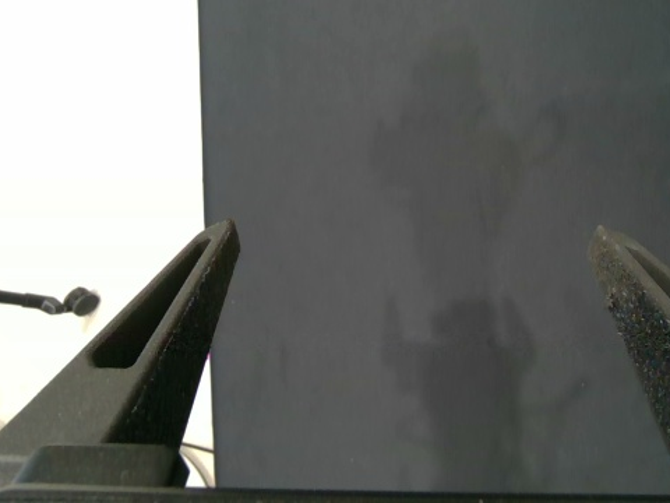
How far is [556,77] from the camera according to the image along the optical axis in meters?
0.41

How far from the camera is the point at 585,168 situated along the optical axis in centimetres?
39.3

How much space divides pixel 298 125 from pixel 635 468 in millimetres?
451

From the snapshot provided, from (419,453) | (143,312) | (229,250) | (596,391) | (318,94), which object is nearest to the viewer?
(143,312)

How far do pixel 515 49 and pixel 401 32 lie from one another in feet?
0.37

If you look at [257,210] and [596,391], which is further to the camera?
[257,210]

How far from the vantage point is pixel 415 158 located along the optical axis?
43.8 centimetres

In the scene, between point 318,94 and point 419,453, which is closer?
point 419,453

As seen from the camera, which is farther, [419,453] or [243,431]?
[243,431]

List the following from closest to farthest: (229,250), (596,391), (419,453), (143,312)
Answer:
(143,312) < (229,250) < (596,391) < (419,453)

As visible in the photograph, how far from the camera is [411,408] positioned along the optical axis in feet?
1.41

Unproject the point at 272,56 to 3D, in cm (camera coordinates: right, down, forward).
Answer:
(-6.5, -20.7, 48.7)

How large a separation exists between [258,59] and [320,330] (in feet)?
0.96

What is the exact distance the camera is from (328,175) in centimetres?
46.2

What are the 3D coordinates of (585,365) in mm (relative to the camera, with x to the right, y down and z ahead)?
(225, 102, 386)

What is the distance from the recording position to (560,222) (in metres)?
0.40

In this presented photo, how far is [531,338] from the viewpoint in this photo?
0.40m

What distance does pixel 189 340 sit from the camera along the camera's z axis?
0.09 metres

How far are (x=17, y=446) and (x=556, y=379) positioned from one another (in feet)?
1.37

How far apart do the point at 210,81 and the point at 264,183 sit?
13.4 cm

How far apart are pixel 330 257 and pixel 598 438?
0.30 metres

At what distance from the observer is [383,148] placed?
448 millimetres

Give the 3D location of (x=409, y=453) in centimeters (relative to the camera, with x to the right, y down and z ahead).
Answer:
(7.2, 19.3, 42.6)
